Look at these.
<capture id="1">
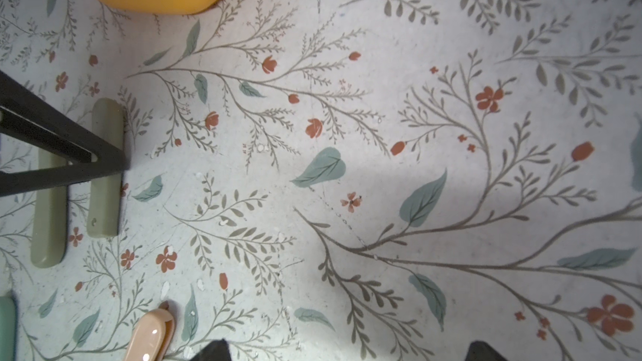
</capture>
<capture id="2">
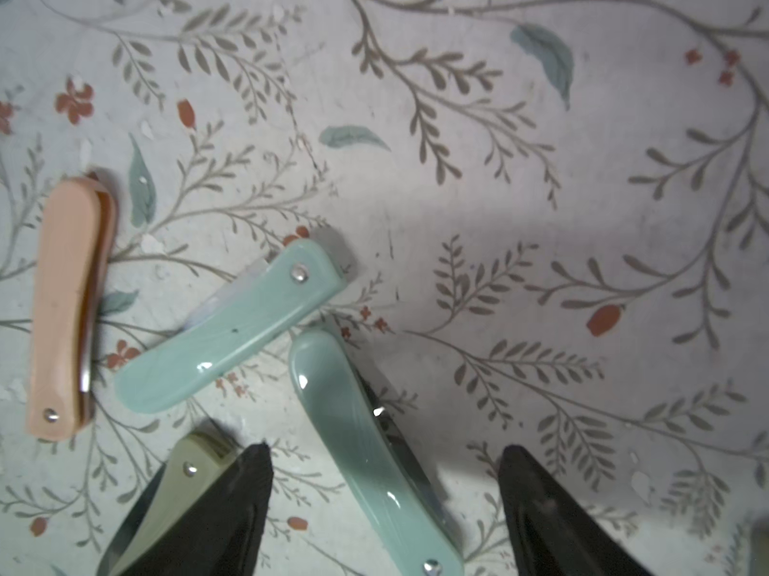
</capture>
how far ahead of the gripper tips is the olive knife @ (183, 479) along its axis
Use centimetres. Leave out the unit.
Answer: 1.6
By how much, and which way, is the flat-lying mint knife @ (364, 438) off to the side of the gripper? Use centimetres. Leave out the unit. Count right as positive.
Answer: -0.8
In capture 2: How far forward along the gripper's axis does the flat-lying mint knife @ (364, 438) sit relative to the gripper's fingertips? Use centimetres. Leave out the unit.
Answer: 1.3
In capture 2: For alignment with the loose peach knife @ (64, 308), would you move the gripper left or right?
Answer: left
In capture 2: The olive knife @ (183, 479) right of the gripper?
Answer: no
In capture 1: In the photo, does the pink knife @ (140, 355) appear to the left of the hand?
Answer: yes
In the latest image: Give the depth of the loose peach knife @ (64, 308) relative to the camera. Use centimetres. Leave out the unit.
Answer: 12.4
